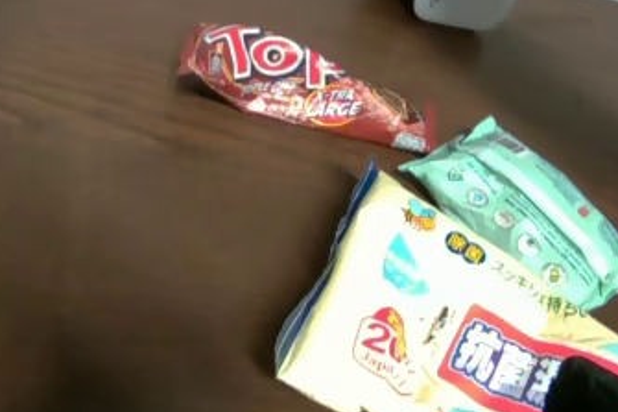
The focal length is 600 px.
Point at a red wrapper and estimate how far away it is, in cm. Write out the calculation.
Location: (279, 82)
Opposite edges: (184, 45), (433, 133)
Span in the image = √((433 − 184)² + (133 − 45)²) = 264 px
Actual span ≈ 16.0 cm
Depth = focal length × actual span ÷ span in the image = 600 × 16.0 ÷ 264 = 36.4 cm
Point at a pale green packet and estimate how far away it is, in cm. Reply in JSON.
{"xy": [497, 185], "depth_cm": 32.4}
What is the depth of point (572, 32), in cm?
56.8
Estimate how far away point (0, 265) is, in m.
0.24
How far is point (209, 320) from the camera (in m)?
0.25
